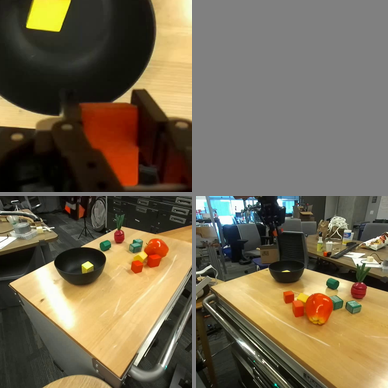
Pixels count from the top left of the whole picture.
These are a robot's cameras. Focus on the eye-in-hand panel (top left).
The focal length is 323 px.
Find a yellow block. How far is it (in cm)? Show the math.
Location: (49, 13)
Edges: (32, 3), (66, 13)
Size in pixels = sqrt((66 - 32)^2 + (13 - 3)^2) = 35 px
Physical size ≈ 3.3 cm
Depth = focal length * physical size / size in pixels = 323 * 3.3 / 35 = 30.5 cm
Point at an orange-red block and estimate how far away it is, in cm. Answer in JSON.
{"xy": [111, 135], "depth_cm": 14.7}
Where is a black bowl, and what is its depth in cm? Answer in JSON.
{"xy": [1, 69], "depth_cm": 33.9}
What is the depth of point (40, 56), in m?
0.369
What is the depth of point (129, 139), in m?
0.148
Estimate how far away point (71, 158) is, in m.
0.098
